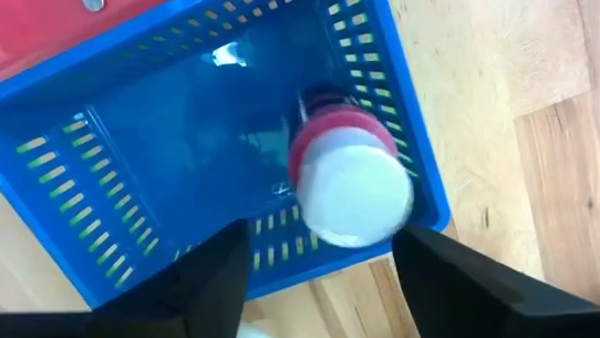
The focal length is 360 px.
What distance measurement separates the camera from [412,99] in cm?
12.3

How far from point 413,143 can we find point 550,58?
4.35 inches

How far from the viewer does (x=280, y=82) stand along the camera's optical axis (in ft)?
0.59

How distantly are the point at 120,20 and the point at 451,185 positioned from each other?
7.56 inches

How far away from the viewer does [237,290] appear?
8.6 cm

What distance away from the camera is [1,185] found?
129 mm

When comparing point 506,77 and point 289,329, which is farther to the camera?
point 289,329

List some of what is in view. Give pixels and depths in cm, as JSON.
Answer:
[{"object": "blue basket", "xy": [42, 145], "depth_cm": 14.9}, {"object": "pink paint bottle", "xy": [347, 178], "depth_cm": 8.4}]

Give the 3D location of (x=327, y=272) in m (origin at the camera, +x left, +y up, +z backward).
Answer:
(-0.011, -0.040, -0.141)

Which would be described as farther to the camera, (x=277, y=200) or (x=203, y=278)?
(x=277, y=200)

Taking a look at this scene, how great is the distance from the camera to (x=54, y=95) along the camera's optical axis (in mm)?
141

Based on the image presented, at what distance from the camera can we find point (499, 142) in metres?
0.20

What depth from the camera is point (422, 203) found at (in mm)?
138

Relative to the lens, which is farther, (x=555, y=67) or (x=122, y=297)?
(x=555, y=67)

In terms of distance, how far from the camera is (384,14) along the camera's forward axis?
0.11m

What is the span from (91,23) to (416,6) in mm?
156

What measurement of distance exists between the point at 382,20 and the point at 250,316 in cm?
19.5

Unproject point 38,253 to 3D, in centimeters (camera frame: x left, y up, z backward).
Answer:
(16.0, -5.1, -21.5)
